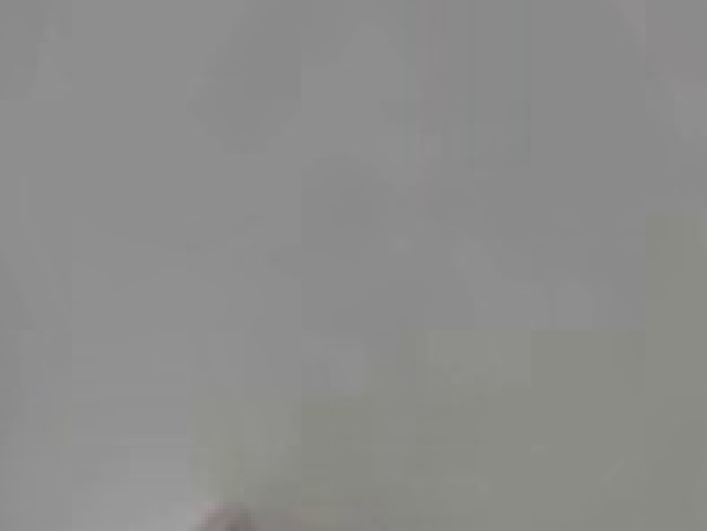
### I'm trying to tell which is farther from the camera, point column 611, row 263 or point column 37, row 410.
point column 37, row 410

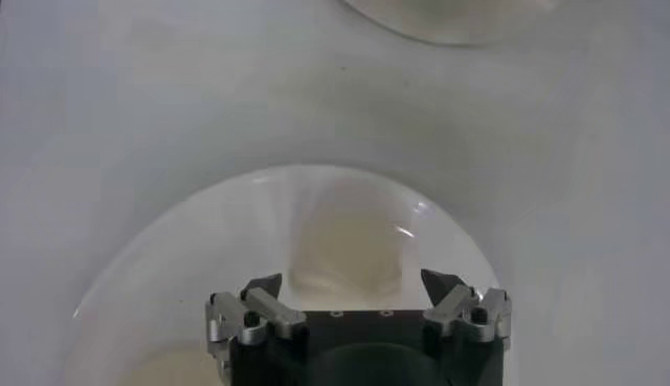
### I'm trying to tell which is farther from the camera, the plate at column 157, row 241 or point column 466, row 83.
point column 466, row 83

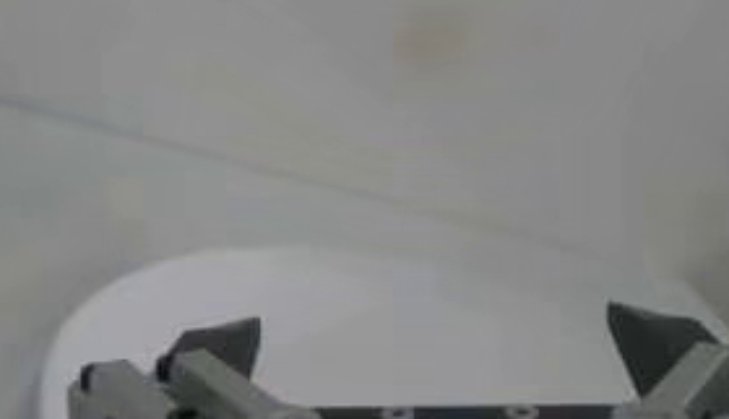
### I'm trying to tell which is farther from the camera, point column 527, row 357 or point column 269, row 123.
point column 269, row 123

